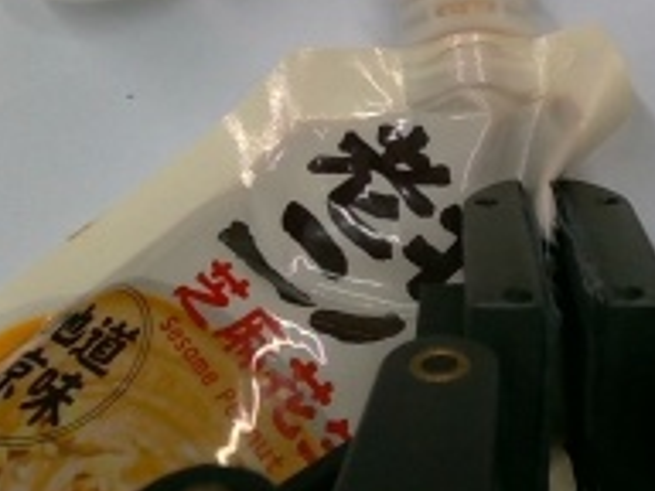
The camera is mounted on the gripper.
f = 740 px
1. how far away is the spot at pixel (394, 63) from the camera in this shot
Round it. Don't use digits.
eleven centimetres
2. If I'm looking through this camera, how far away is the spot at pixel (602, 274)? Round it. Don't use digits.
seven centimetres
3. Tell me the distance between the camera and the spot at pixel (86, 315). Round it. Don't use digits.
eleven centimetres
